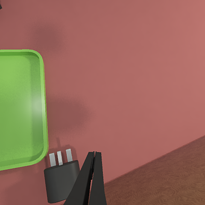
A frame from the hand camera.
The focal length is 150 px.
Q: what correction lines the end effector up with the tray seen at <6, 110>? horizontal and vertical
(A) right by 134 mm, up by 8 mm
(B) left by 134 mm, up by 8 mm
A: B
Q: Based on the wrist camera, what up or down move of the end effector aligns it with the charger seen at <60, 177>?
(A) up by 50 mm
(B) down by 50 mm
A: B
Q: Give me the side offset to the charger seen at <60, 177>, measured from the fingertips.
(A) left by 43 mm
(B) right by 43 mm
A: A
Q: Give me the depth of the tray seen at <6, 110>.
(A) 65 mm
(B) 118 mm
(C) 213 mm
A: C
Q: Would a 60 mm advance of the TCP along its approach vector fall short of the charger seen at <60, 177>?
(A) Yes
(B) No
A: B
